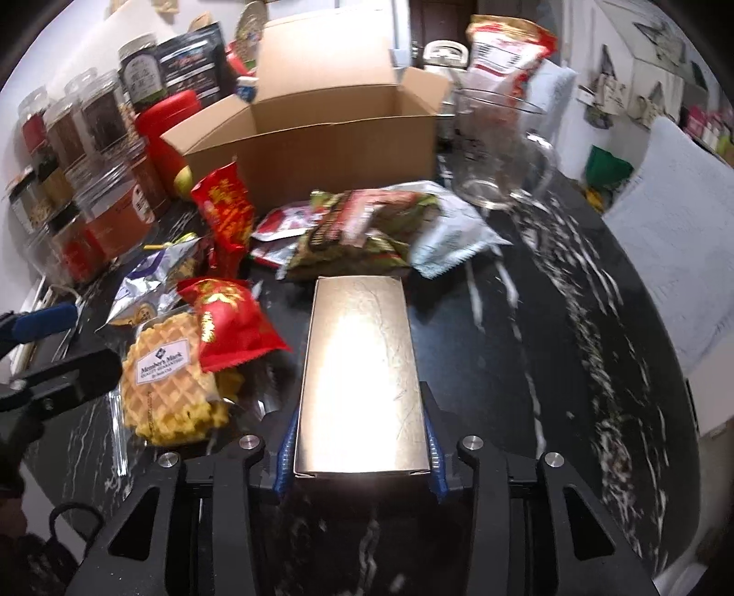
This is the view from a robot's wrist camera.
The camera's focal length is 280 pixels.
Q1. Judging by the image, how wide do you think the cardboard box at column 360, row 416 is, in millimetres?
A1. 42 millimetres

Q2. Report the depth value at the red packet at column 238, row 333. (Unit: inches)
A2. 4.9 inches

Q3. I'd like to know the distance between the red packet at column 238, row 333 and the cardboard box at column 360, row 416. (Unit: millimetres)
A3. 71 millimetres

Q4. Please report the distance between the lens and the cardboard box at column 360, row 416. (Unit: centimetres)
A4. 9.0 centimetres

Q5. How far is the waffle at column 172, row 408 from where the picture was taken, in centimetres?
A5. 11.6 centimetres

